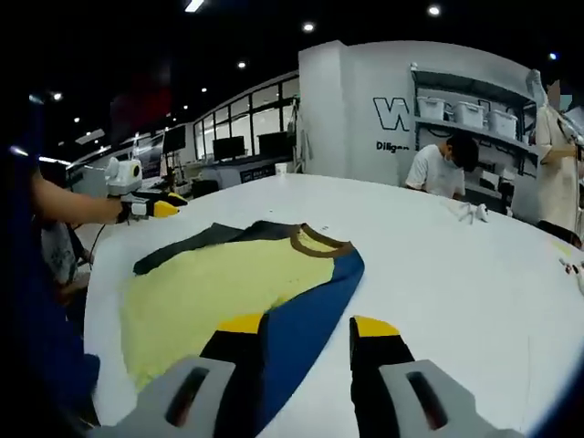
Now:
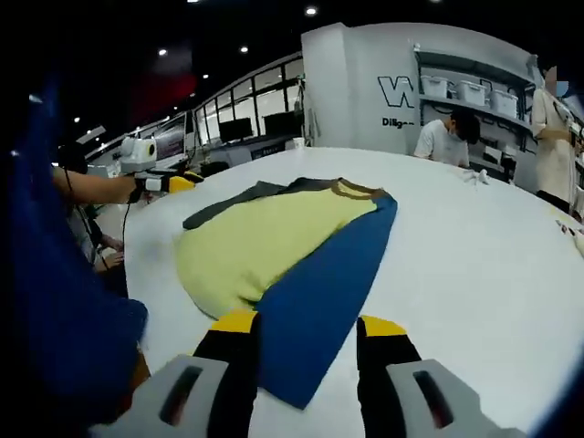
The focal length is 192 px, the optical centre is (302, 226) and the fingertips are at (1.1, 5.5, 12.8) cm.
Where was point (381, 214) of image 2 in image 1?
[340, 287]
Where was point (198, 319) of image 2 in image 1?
[129, 387]
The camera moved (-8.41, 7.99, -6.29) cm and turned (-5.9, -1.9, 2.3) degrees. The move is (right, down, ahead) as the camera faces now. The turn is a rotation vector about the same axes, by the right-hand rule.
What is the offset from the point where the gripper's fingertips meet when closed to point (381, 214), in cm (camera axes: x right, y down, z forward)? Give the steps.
Match in image 1: (340, 287)
Lens distortion: small
Without the rotation = (340, 287) rotated by (5.9, 1.9, -2.3) degrees = (348, 265)
Shift in y = 265 − 214 = 51 px
Pixels from centre = 265 − 226 = 39 px
Depth = (focal length × move down − pixels from centre × move ahead) / shift = (192 × 7.99 − 39 × (-6.29)) / 51 = (1534.08 − (-245.31)) / 51 = 1779.39 / 51 = 34.9 cm
Right of the camera ≈ 15.3 cm
Down from the camera ≈ -2.3 cm
Offset = (right, down, depth) − fingertips = (15.3, -2.3, 34.9) − (1.1, 5.5, 12.8) = (14.2, -7.8, 22.1) cm
Is that point where the fingertips would close? no
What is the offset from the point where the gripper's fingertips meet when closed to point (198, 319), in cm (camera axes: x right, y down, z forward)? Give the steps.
Match in image 1: (129, 387)
Lens distortion: too large to triangulate
Depth by eye ≈ 18.9 cm
Right of the camera ≈ -12.7 cm
Down from the camera ≈ 11.3 cm
Offset = (right, down, depth) − fingertips = (-12.7, 11.3, 18.9) − (1.1, 5.5, 12.8) = (-13.8, 5.8, 6.1) cm
Is that point where the fingertips would close? no
